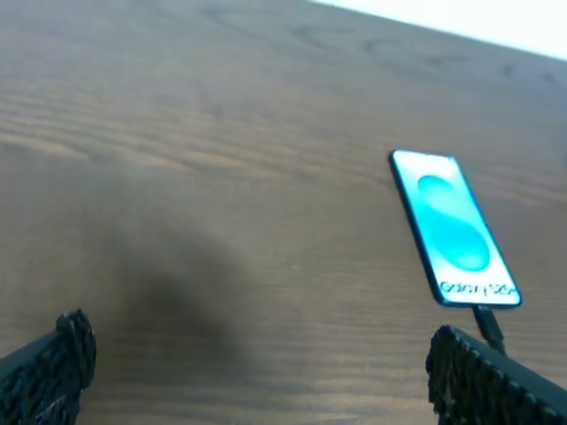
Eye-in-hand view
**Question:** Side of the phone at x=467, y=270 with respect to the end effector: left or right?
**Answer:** Right

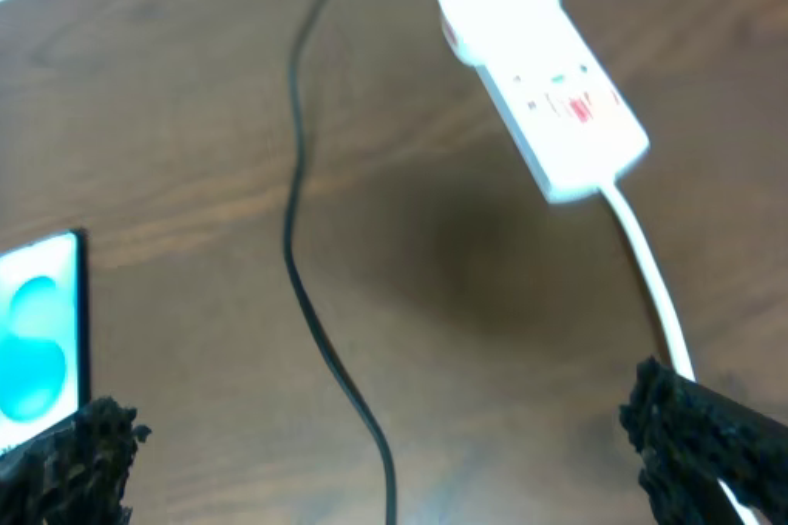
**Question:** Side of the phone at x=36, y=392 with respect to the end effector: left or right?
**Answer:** Left

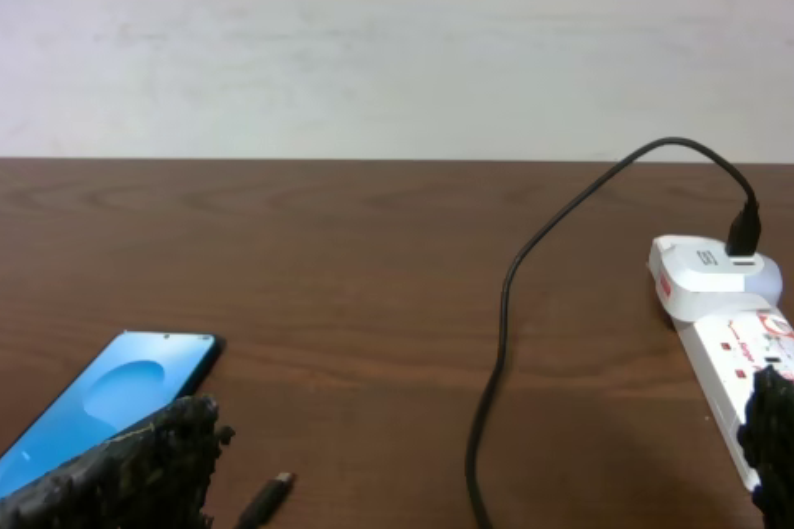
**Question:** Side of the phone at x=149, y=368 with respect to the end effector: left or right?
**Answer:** Left

